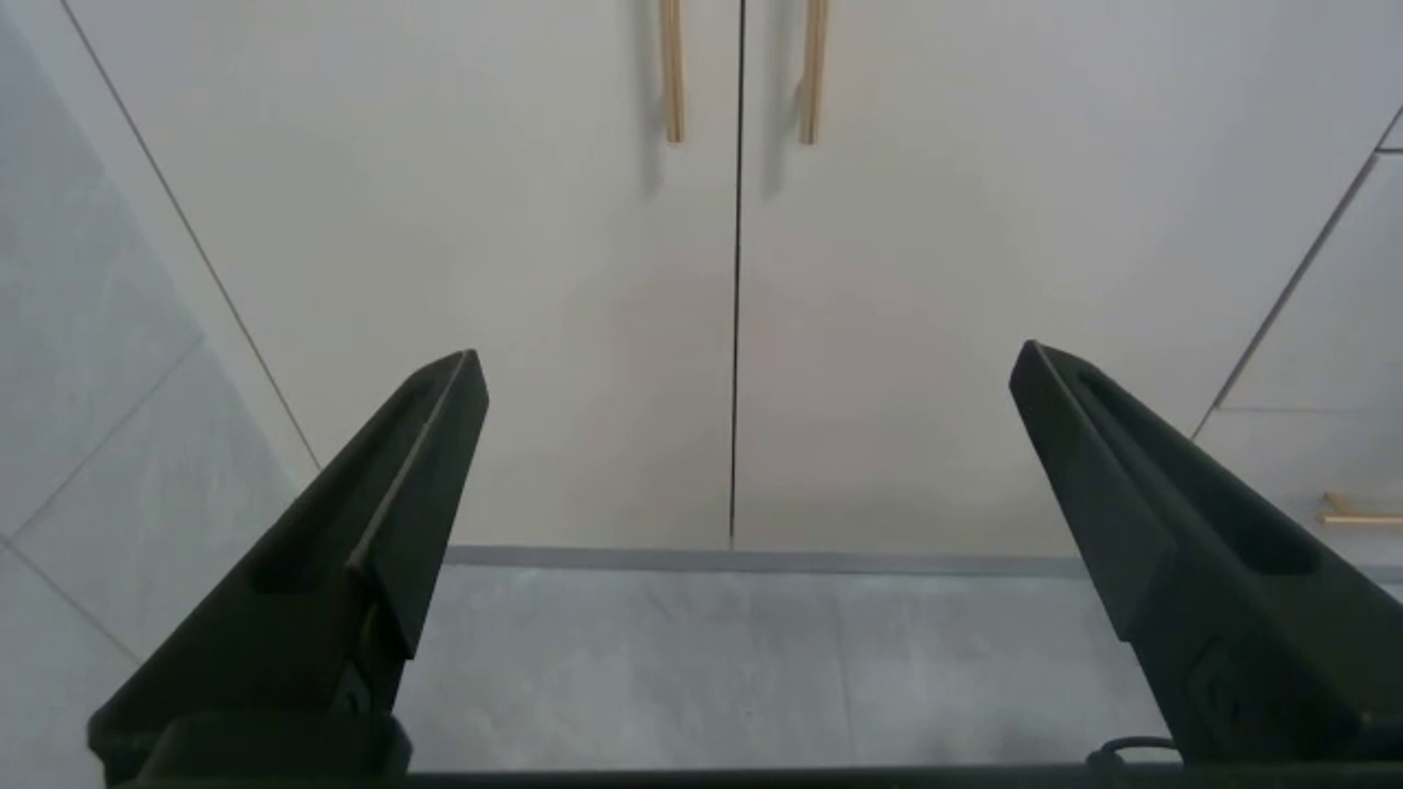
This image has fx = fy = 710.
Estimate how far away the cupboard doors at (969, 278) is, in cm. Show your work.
Physical size ≈ 40.0 cm
Opposite edges: (742, 278), (1285, 278)
Size in pixels = 1285 − 742 = 543 px
Depth = focal length × physical size ÷ size in pixels = 710 × 40.0 ÷ 543 = 52.3 cm
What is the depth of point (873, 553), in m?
0.757
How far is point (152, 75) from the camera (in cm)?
41.8
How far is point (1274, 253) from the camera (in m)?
0.500
